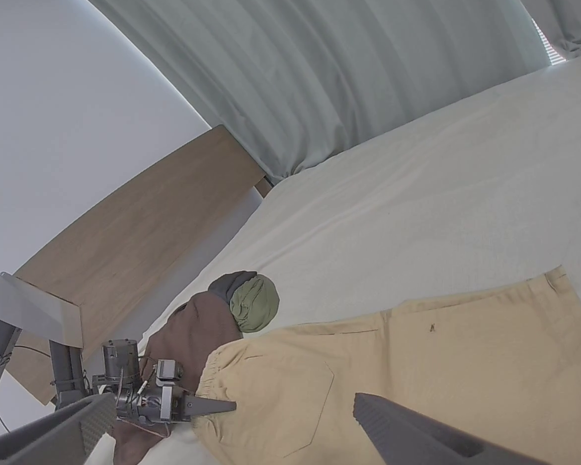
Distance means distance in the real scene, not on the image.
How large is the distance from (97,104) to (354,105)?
118.6 cm

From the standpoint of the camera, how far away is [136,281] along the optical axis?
0.832 m

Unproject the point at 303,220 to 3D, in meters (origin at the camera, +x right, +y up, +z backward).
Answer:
(0.041, 0.036, -0.783)

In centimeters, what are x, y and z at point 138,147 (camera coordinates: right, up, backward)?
(-68.7, 42.2, -105.4)

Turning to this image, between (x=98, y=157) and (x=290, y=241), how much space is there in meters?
0.906

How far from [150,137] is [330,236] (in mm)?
1032

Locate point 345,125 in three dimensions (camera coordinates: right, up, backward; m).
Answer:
(0.263, 0.491, -1.176)

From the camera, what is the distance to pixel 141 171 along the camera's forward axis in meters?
1.031

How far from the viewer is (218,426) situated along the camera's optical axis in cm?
24.8

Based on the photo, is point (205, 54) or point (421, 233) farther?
point (205, 54)

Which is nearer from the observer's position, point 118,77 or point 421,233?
point 421,233

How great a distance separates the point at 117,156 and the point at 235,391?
1114 mm

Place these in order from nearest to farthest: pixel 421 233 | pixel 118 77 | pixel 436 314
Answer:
pixel 436 314 → pixel 421 233 → pixel 118 77

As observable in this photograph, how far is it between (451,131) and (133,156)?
121.2 centimetres

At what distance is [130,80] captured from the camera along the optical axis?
1.112 metres

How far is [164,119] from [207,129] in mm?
255

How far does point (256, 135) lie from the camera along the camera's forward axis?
1387mm

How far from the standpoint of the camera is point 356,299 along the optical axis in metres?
0.388

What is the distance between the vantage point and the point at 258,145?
141.4 cm

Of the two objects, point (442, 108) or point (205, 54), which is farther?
point (205, 54)

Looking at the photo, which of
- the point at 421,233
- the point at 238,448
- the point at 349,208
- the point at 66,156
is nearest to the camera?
the point at 238,448

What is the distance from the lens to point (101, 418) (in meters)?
0.060

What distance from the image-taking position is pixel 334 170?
1.056m
